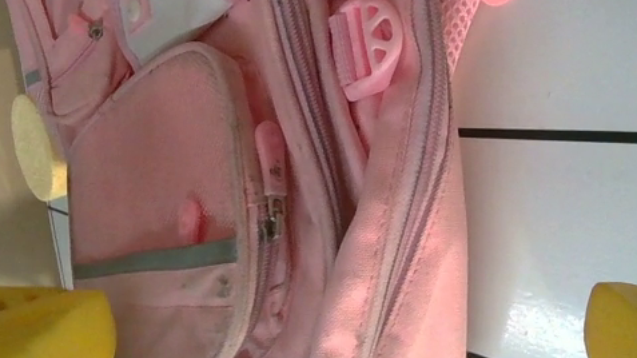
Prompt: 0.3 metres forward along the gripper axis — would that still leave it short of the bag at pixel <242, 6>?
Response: Nope

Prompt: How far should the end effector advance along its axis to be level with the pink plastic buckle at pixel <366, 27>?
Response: Approximately 10.5 centimetres

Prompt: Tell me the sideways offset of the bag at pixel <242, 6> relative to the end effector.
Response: Left 4.2 centimetres

